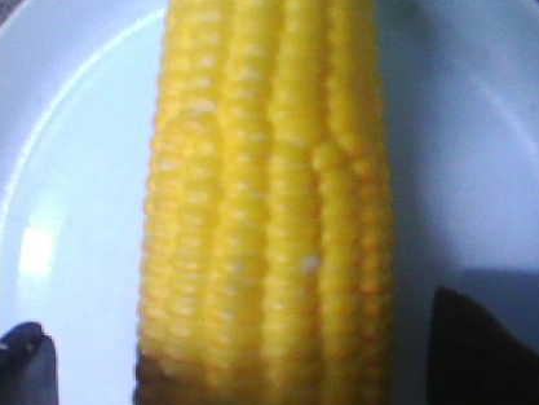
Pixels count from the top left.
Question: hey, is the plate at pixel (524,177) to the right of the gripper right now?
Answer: Yes.

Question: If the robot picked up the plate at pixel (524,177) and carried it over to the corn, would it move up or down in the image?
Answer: Down.

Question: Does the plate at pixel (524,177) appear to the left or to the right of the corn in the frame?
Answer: Right.

